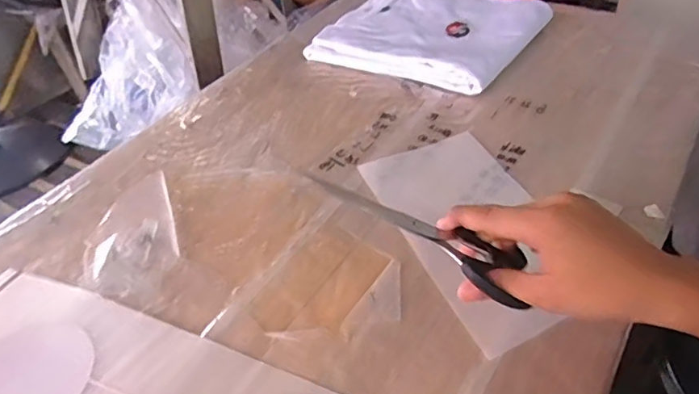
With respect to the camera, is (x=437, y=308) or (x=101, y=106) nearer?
(x=437, y=308)

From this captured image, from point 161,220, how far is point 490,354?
1.082 feet

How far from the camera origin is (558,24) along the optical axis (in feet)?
2.368

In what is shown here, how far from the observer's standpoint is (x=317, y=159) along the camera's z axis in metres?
0.588

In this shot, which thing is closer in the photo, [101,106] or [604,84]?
[604,84]

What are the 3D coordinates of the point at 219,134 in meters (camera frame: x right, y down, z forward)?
(-0.137, -0.067, 0.641)

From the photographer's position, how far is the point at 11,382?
1.410 ft

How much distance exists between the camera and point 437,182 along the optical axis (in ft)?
1.740

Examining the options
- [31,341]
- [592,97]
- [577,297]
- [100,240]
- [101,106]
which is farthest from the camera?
[101,106]

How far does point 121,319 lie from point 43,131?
6.498ft

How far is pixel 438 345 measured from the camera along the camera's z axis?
0.395 m

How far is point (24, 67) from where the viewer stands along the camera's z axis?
226.5cm

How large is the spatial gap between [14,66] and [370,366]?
2.284 metres

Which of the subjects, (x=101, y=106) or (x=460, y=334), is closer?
(x=460, y=334)

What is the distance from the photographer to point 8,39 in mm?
2172

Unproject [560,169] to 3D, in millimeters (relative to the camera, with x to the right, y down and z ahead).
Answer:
(205, -28, 508)

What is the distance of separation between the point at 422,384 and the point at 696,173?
634 millimetres

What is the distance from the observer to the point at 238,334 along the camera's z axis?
43.3 centimetres

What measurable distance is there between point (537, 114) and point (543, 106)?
0.015 m

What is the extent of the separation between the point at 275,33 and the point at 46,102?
4.336ft

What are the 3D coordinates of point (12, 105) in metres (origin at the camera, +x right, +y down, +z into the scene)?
(-1.242, -0.334, 2.336)

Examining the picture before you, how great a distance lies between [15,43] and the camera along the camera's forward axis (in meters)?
2.189

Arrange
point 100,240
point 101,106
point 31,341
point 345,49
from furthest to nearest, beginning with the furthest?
1. point 101,106
2. point 345,49
3. point 100,240
4. point 31,341
